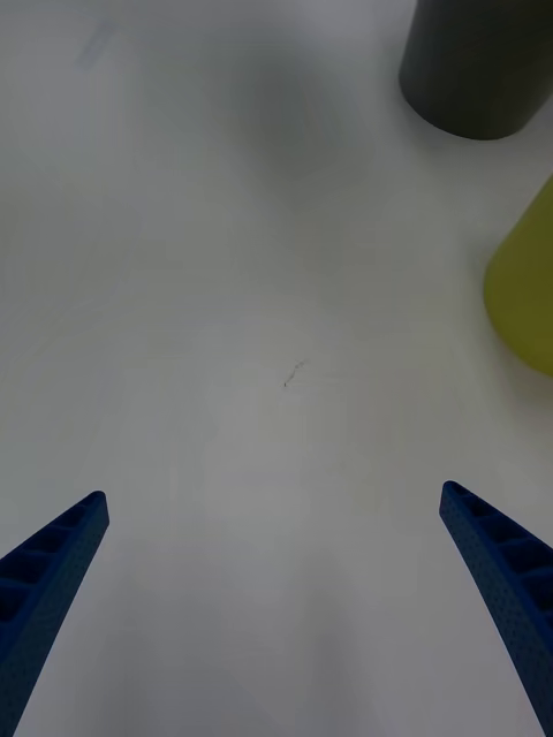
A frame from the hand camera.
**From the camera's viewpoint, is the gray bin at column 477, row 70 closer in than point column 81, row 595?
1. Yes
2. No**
2

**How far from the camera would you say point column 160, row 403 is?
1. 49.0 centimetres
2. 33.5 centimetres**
2

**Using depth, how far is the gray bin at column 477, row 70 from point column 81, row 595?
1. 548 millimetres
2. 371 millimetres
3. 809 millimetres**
1

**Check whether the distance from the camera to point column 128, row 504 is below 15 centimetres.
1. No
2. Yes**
1

